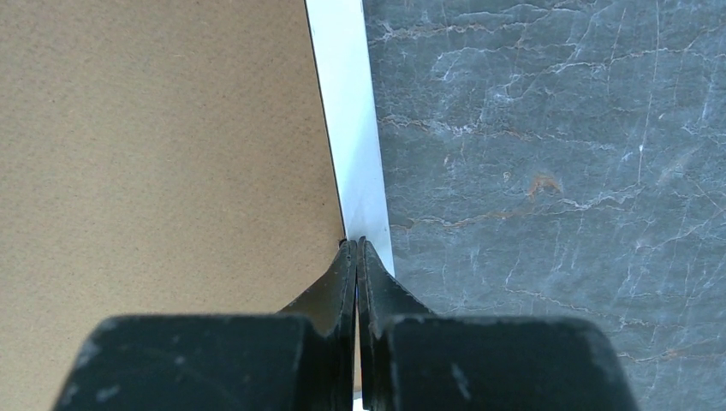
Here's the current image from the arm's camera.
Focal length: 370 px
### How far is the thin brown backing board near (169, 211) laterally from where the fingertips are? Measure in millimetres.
73 mm to the left, more or less.

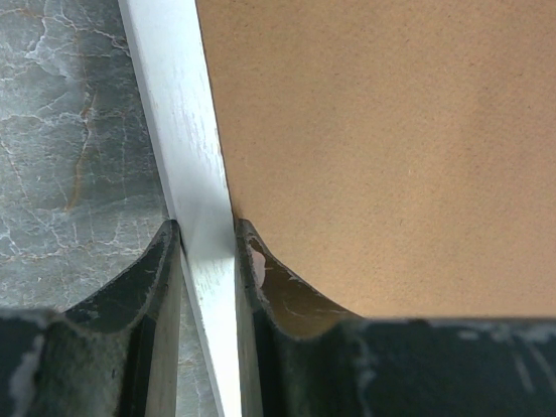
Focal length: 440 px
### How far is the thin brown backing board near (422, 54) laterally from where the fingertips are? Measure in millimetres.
75 mm to the right, more or less.

